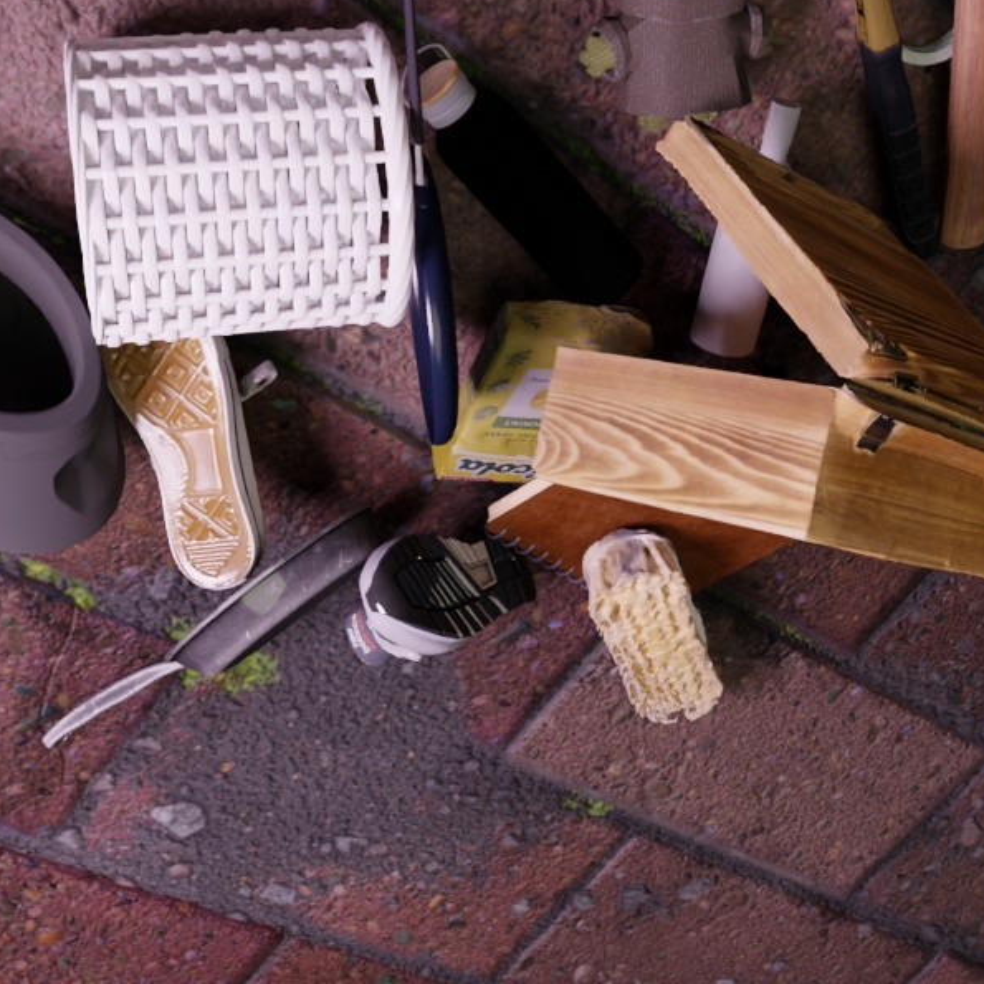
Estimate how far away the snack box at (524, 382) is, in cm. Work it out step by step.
Edges: (608, 306), (439, 480)
True size across the line of sight ≈ 18.1 cm
Size in pixels = √((608 - 439)² + (480 - 306)²) = 243 px
Focal length ≈ 1520 px
Depth = focal length × true size / size in pixels = 1520 × 18.1 / 243 = 113.2 cm
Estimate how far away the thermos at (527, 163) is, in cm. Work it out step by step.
Edges: (419, 52), (634, 287)
True size across the line of sight ≈ 22.1 cm
Size in pixels = √((634 - 419)² + (287 - 52)²) = 319 px
Depth = focal length × true size / size in pixels = 1520 × 22.1 / 319 = 105.3 cm
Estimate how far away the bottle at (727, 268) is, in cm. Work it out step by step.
Edges: (778, 102), (720, 356)
True size across the line of sight ≈ 19.6 cm
Size in pixels = √((778 - 720)² + (356 - 102)²) = 261 px
Depth = focal length × true size / size in pixels = 1520 × 19.6 / 261 = 114.1 cm
